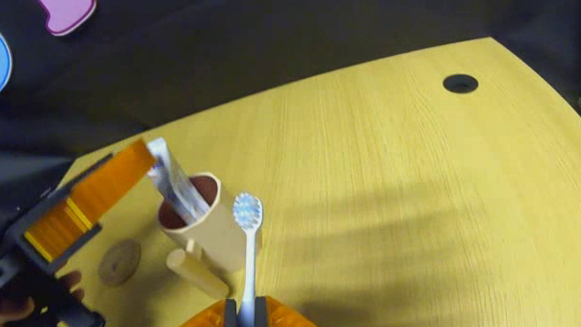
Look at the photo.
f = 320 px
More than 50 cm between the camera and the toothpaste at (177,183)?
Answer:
no
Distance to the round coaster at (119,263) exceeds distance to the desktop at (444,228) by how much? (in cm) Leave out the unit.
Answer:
12.4
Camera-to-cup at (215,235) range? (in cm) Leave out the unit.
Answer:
27.2
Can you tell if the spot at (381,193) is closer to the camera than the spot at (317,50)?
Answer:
yes
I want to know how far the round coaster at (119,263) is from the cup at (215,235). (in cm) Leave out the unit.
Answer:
23.8
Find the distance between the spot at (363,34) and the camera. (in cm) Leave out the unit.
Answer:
46.3
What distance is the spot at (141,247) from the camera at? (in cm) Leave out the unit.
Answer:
40.2
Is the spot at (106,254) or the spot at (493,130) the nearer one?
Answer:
spot at (493,130)
